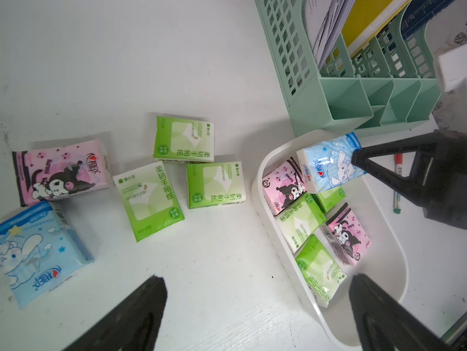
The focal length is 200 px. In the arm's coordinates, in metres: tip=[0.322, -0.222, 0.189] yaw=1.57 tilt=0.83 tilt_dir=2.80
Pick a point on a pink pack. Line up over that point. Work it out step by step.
Pink pack: pixel (61, 172)
Going straight down, the gripper lands at: (211, 255)
Error right in the image ≈ -0.162 m
Error up in the image ≈ 0.082 m
Image right, in the arm's axes = (cos(yaw), sin(yaw)) = (cos(1.57), sin(1.57)) = (0.001, 1.000)
Image up, in the arm's axes = (-sin(yaw), cos(yaw)) = (-1.000, 0.001)
Move = error right * image right + error up * image up = -0.162 * (0.001, 1.000) + 0.082 * (-1.000, 0.001) = (-0.082, -0.162) m
New position = tip + move = (0.322, -0.222) + (-0.082, -0.162) = (0.240, -0.384) m
Length of the move = sqrt((-0.082)^2 + (-0.162)^2) = 0.182 m
Lined up before the move (within 0.02 m)? 0.182 >= 0.02, so no
